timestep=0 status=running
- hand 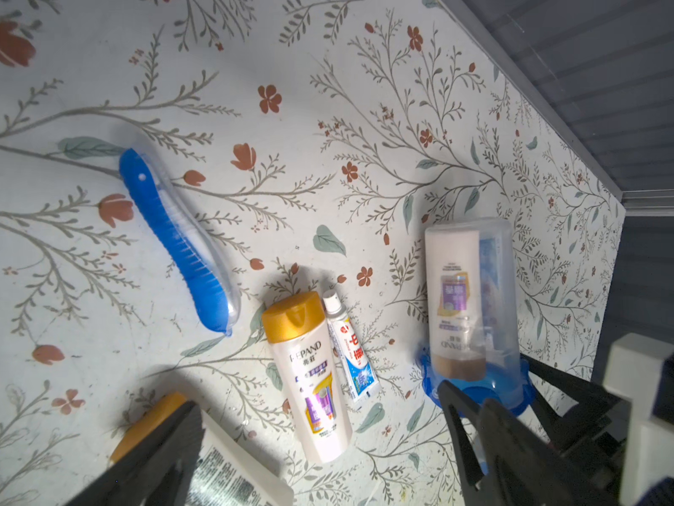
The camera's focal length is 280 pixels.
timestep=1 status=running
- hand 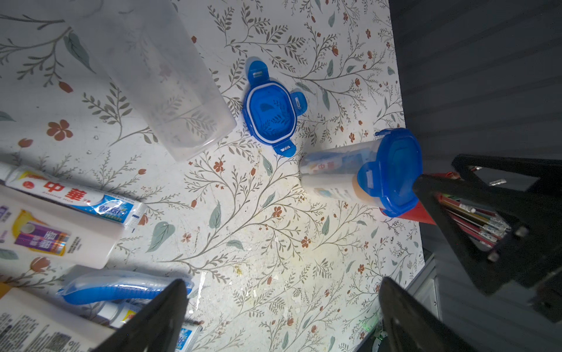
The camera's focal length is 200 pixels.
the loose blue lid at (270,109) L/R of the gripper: left
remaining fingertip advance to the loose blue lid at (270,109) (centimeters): 24
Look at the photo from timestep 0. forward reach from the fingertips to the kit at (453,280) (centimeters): 13
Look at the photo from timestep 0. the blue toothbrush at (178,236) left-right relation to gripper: left
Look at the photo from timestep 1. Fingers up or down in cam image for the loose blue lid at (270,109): up
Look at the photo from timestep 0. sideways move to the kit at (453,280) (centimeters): right by 9
